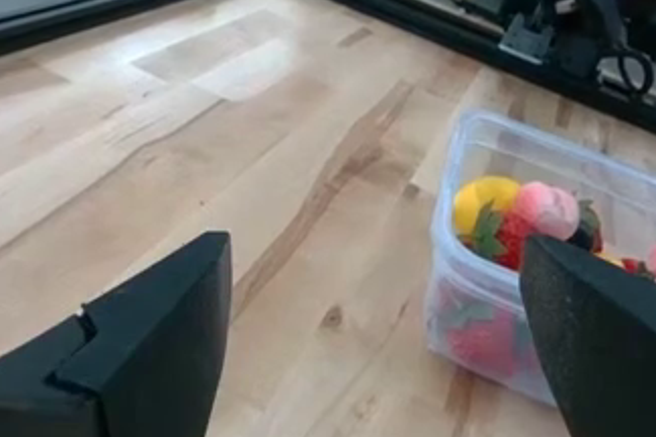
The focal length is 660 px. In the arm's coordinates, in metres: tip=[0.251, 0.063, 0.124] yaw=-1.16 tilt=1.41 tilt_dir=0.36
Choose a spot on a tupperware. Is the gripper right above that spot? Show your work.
Tupperware: pixel (472, 316)
Spot straight below the gripper: below the image
Gap right in the image ≈ 0.093 m
Gap up in the image ≈ 0.132 m
Image right, in the arm's axes = (cos(yaw), sin(yaw)) = (cos(-1.16), sin(-1.16)) = (0.399, -0.917)
Image up, in the arm's axes = (-sin(yaw), cos(yaw)) = (0.917, 0.399)
Move = gap right × image right + gap up × image up = 0.093 × (0.399, -0.917) + 0.132 × (0.917, 0.399) = (0.158, -0.033) m
Target = tip + move = (0.251, 0.063) + (0.158, -0.033) = (0.409, 0.030) m
Length of the move = √(0.158² + (-0.033)²) = 0.161 m
Lined up (within 0.02 m)? 0.161 ≥ 0.02, so no
